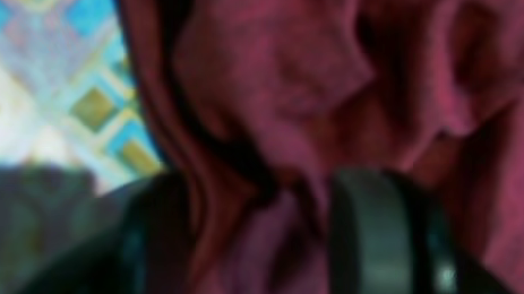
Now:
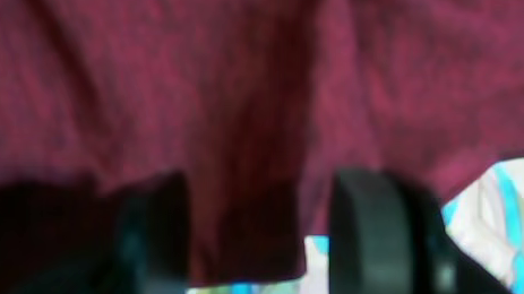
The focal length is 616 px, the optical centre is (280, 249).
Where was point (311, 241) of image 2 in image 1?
out of view
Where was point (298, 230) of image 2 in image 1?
out of view
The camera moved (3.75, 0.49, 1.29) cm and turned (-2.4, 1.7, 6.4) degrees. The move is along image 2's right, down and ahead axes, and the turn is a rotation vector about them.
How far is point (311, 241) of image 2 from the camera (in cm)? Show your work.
Same point in image 1: out of view, so can't triangulate
Depth by eye ≈ 14.6 cm
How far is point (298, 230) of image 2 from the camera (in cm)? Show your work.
Same point in image 1: out of view, so can't triangulate
Depth by eye ≈ 13.9 cm
